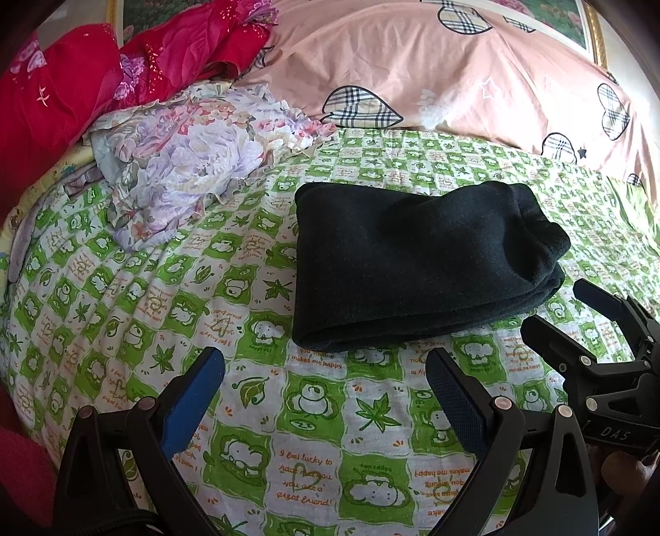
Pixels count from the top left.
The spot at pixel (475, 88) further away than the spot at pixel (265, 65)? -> no
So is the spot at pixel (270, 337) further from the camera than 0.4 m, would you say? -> no
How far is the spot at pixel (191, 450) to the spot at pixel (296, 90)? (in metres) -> 0.654 m
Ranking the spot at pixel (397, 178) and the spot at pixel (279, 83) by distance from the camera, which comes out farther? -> the spot at pixel (279, 83)
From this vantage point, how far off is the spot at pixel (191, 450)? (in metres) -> 0.116 m
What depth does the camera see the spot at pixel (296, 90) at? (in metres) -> 0.478 m
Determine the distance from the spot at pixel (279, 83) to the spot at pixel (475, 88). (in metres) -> 0.447 m
